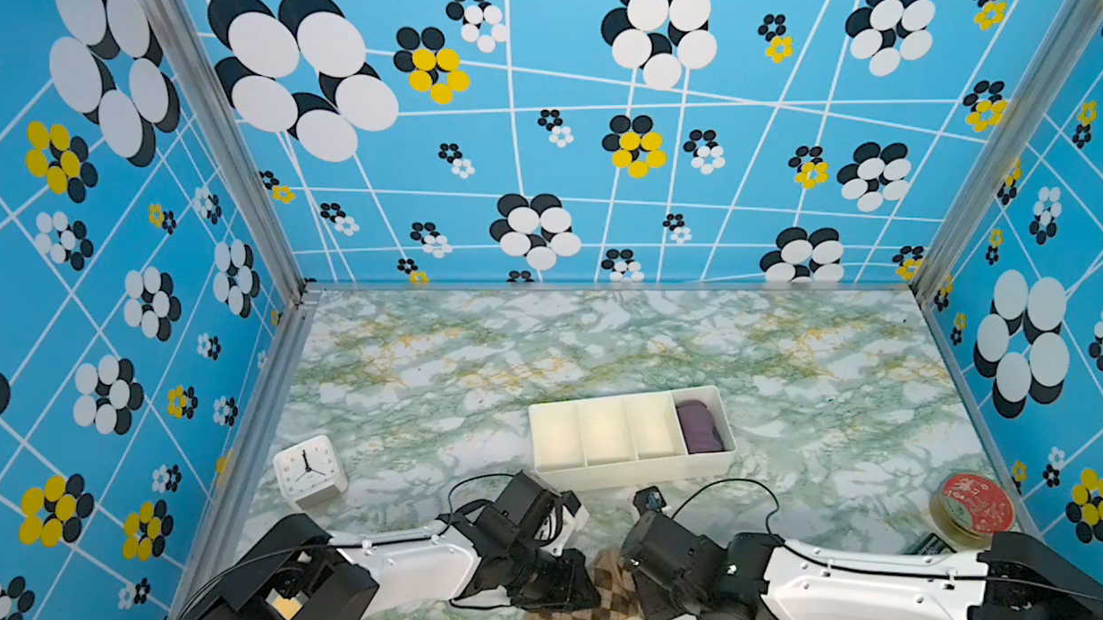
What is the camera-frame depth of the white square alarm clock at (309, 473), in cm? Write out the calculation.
Edge pixels: (277, 486), (341, 460)
Actual size ≈ 9.6 cm
Size in the image = √((341 - 277)² + (486 - 460)²) = 69 px
Focal length ≈ 660 px
Distance = focal length · actual size / size in the image = 660 · 9.6 / 69 = 91.8 cm
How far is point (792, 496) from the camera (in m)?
0.964
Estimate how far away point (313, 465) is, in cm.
96.1
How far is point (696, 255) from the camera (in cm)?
121.3
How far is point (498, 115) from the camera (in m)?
1.013
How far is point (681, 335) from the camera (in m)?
1.161
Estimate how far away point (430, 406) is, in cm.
106.4
